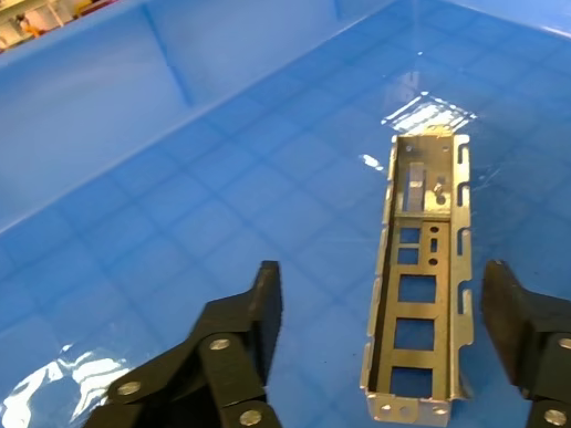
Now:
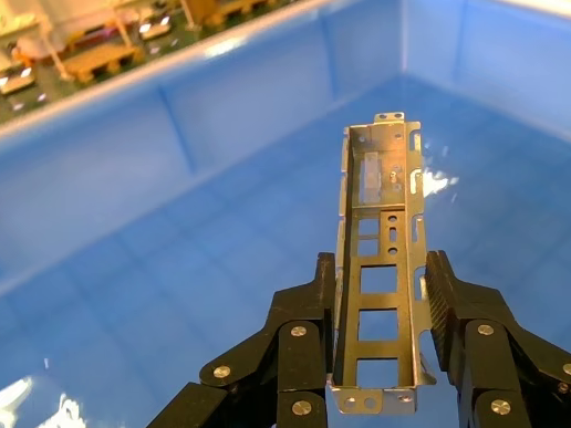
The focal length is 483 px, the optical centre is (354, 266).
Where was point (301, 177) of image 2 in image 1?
[304, 106]
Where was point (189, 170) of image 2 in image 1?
[183, 104]
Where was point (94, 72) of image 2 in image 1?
hidden
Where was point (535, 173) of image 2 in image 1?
[561, 86]
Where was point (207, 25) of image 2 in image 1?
out of view
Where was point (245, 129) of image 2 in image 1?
[242, 58]
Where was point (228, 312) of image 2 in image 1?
[229, 247]
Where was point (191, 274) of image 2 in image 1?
[190, 211]
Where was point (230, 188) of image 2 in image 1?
[229, 122]
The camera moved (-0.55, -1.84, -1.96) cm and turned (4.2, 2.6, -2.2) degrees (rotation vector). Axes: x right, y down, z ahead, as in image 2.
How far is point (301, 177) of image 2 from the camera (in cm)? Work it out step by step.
In image 1: (304, 106)
Lens distortion: small
With the camera's turn undone = (304, 106) rotated by (-4.2, -2.6, 2.2) degrees = (288, 142)
Parallax in y = 142 - 177 = -35 px
Pixels from centre = 142 - 266 = -124 px
Depth = (focal length * move down - pixels from centre * move ahead) / parallax = (483 * (-1.84) - (-124) * (-1.96)) / (-35) = (-888.72 - 243.04) / (-35) = -1131.76 / (-35) = 32.3 cm
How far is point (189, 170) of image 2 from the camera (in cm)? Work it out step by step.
In image 1: (183, 104)
Lens distortion: small
With the camera's turn undone = (183, 104) rotated by (-4.2, -2.6, 2.2) degrees = (168, 133)
Parallax in y = 133 - 170 = -37 px
Pixels from centre = 133 - 266 = -133 px
Depth = (focal length * move down - pixels from centre * move ahead) / parallax = (483 * (-1.84) - (-133) * (-1.96)) / (-37) = (-888.72 - 260.68) / (-37) = -1149.4 / (-37) = 31.1 cm
